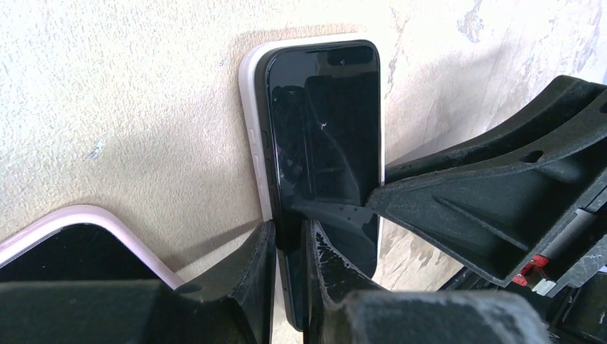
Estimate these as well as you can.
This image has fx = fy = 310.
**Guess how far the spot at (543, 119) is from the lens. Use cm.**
About 16.0 centimetres

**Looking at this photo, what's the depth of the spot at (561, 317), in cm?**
About 30.8 centimetres

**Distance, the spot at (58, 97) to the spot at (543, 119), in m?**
About 0.213 metres

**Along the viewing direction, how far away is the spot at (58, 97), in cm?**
About 9.5 centimetres

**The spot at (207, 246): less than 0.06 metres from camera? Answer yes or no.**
No

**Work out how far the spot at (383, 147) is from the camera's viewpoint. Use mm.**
About 170 millimetres

